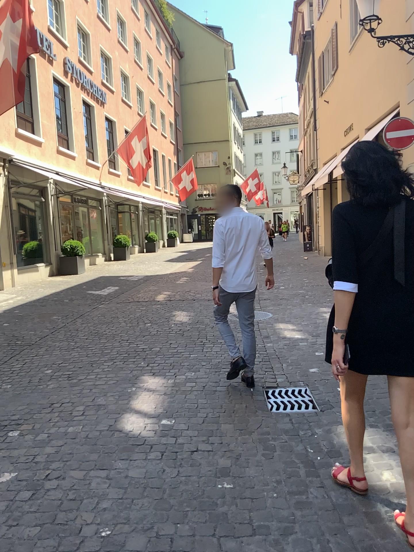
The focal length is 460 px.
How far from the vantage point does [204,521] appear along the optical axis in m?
2.13

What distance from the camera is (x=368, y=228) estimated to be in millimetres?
1899

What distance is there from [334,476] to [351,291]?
3.84 feet

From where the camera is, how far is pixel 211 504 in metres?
2.26

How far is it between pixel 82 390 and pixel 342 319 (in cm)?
278

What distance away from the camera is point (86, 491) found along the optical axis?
7.90 feet

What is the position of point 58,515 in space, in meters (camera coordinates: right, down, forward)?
(-0.73, 1.17, 2.23)

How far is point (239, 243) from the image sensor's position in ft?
12.5

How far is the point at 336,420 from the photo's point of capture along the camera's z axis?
10.9ft

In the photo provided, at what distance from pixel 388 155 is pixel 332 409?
2218 millimetres

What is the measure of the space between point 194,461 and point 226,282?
156cm

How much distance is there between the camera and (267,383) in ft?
13.4

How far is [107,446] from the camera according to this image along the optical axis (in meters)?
2.91

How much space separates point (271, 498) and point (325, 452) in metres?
0.62

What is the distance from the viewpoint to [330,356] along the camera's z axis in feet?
6.95

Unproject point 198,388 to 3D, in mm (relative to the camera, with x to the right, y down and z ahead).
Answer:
(-82, 984, 3980)

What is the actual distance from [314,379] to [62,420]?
7.19ft

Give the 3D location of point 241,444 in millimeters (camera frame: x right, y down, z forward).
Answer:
(213, 1075, 2912)
